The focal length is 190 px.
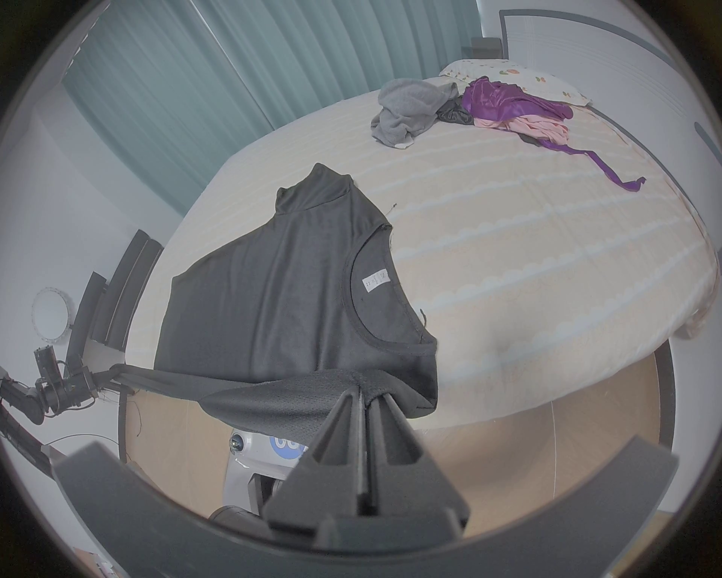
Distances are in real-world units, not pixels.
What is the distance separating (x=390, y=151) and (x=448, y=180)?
17.5 cm

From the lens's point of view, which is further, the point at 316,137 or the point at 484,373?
the point at 316,137

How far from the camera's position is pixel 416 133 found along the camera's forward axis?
15.05 inches

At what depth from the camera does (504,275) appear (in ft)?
0.626

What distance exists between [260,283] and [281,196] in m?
0.217

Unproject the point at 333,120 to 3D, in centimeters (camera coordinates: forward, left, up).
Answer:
(64.5, 11.2, 69.3)

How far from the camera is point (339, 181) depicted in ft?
1.150

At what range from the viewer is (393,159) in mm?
356

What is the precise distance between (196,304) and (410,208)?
464mm

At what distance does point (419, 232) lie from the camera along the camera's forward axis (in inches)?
10.01

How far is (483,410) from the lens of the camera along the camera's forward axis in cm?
14.8

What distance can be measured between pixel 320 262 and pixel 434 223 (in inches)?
6.80

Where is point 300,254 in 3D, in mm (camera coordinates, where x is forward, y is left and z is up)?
(301, 95, 55)

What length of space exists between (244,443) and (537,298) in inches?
23.78

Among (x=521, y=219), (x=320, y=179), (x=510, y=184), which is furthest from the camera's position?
(x=320, y=179)

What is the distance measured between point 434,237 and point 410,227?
3.8 cm

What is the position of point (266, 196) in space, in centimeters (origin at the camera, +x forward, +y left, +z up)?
(45.8, 25.1, 24.4)

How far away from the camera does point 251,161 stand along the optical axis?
2.429 feet

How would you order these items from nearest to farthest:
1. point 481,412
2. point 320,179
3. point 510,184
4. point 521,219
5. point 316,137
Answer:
point 481,412
point 521,219
point 510,184
point 320,179
point 316,137

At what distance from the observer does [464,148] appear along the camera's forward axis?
1.026 feet

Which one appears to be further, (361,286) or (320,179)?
(320,179)

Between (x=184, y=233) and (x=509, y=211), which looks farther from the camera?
(x=184, y=233)

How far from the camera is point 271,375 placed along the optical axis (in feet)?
0.718
